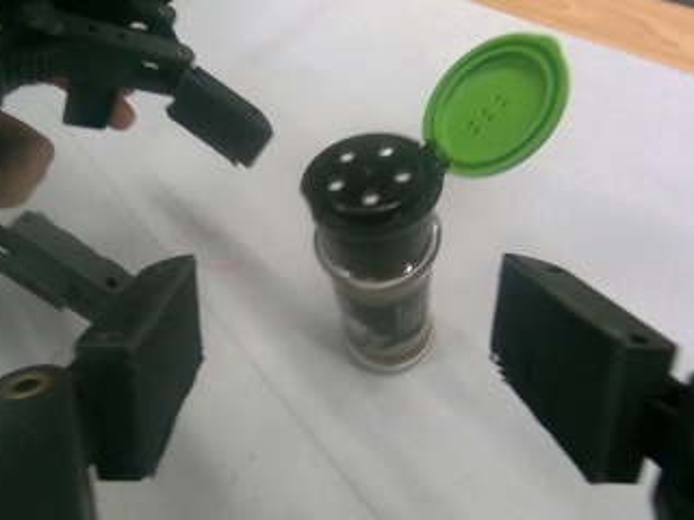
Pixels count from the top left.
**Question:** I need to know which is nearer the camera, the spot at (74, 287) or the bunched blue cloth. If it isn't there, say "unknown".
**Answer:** unknown

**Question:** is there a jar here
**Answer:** Yes.

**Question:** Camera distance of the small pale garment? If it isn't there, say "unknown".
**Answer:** unknown

